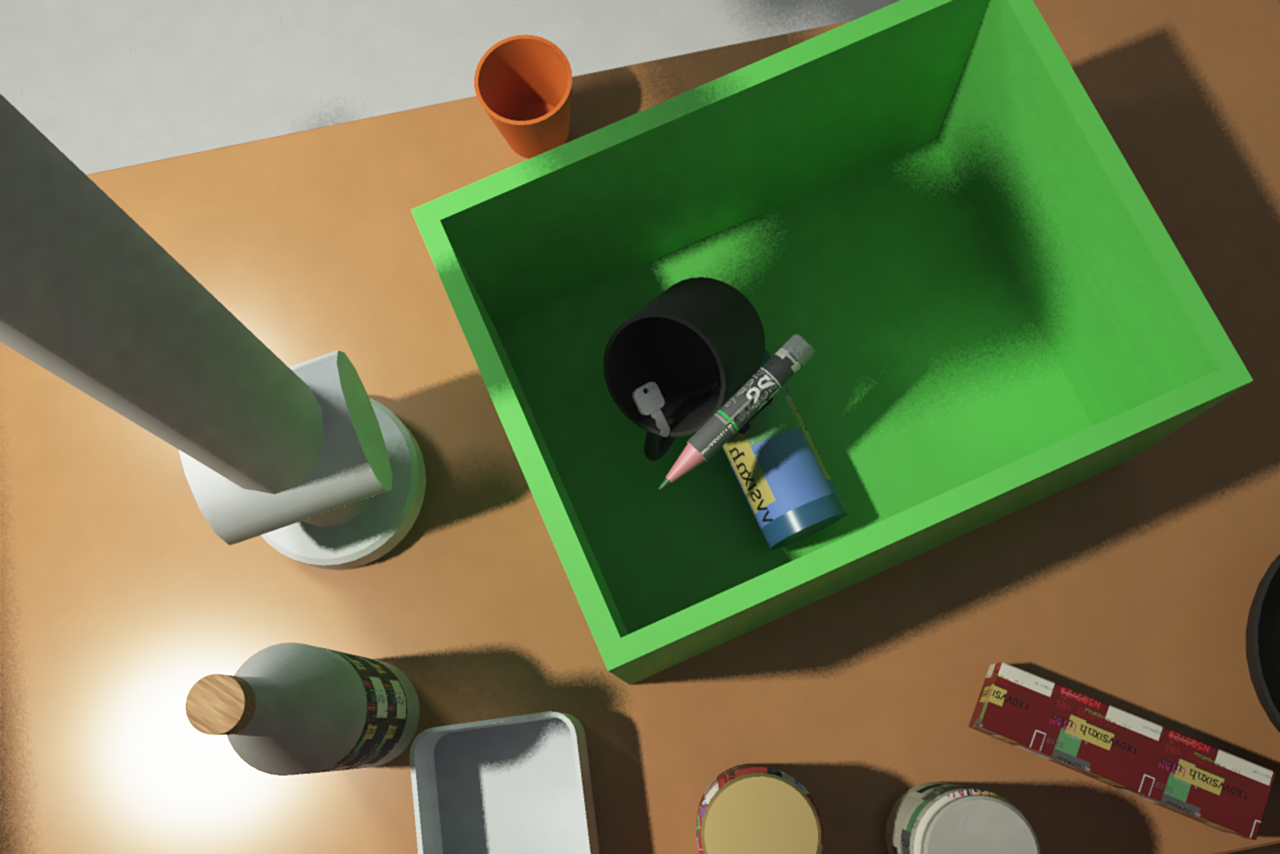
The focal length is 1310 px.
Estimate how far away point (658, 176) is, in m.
0.86
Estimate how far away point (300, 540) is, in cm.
93.5
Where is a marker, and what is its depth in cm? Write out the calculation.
Position in the image: (741, 406)
Edges: (659, 489), (806, 342)
Apparent span = sqrt((806 - 659)**2 + (489 - 342)**2) = 208 px
Actual span ~ 13.2 cm
Distance = focal length * actual span / apparent span = 1310 * 13.2 / 208 = 83.1 cm
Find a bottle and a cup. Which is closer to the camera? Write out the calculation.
Bottle: at (308, 710), depth ~ 72.4 cm
Cup: at (526, 92), depth ~ 102.6 cm
Compare the depths: 72.4 < 102.6
Closer to the camera: bottle
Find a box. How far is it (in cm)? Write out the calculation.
Position in the image: (1123, 750)
Edges: (980, 693), (1265, 808)
Apparent span = sqrt((1265 - 980)**2 + (808 - 693)**2) = 307 px
Actual span ~ 19.4 cm
Distance = focal length * actual span / apparent span = 1310 * 19.4 / 307 = 82.8 cm
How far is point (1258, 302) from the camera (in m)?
0.98
